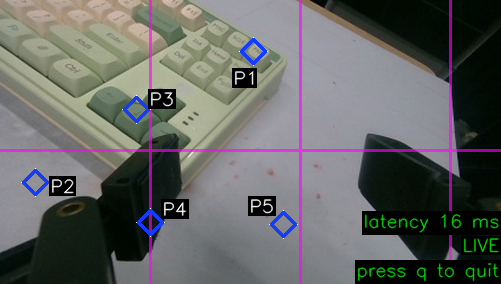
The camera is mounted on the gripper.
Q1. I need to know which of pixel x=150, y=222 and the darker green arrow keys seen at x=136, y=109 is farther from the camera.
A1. the darker green arrow keys seen at x=136, y=109

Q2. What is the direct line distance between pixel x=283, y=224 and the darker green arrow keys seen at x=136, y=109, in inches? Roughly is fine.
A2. 4 inches

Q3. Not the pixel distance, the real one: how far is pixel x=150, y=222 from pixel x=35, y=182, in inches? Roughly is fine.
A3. 4 inches

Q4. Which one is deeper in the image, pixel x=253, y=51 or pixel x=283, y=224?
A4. pixel x=253, y=51

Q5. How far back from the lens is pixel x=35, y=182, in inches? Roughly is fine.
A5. 5 inches

